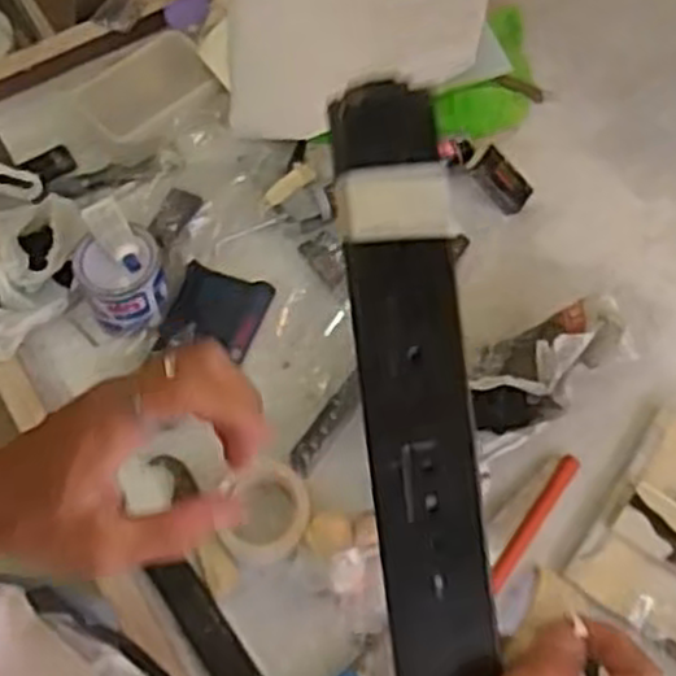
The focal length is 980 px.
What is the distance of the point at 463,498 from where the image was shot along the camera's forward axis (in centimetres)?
43.0

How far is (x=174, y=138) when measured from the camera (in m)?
1.309

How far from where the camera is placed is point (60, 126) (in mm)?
1346

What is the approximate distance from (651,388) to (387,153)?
0.882 m

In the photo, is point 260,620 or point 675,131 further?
point 675,131

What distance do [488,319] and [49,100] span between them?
0.684 metres

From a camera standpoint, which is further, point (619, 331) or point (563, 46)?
point (563, 46)

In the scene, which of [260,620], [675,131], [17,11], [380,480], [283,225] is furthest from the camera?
[17,11]

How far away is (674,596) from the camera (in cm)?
107.0

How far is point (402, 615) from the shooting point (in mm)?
434

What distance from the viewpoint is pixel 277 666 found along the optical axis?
104.6cm

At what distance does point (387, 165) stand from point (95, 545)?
7.78 inches

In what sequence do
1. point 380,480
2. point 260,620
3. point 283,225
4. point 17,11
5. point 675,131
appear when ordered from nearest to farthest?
1. point 380,480
2. point 260,620
3. point 283,225
4. point 675,131
5. point 17,11

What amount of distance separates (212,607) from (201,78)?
0.681 metres

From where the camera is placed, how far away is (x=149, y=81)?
1.332 meters

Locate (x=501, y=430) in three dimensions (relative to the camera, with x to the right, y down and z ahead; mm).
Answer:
(189, 105, 1153)

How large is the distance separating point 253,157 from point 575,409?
526mm

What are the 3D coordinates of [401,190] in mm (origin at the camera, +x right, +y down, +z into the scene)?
(27, -62, 409)

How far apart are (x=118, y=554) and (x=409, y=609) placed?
126 millimetres

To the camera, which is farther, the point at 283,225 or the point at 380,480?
the point at 283,225

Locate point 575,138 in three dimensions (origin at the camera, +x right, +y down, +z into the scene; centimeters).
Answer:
(33.6, -28.3, 137.1)

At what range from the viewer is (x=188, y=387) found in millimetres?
396

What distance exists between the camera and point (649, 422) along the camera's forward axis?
1.171 m
